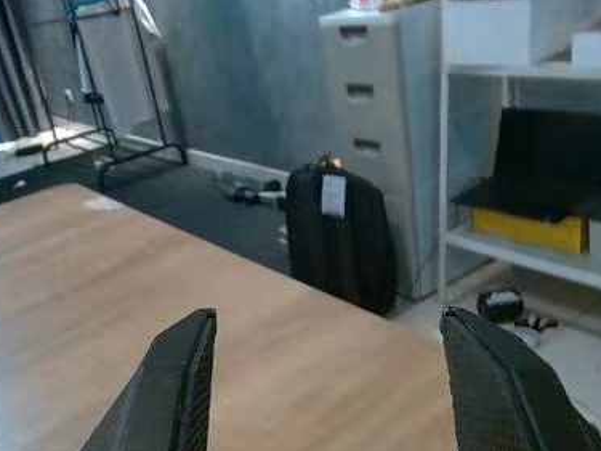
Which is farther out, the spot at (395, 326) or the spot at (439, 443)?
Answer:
The spot at (395, 326).
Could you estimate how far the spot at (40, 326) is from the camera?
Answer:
50.1 cm.
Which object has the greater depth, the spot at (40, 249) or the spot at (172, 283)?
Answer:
The spot at (40, 249).
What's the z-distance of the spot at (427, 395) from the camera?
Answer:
37.0 cm.
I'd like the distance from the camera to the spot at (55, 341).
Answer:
47.6 cm.
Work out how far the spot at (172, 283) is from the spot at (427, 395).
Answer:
26.0 cm.
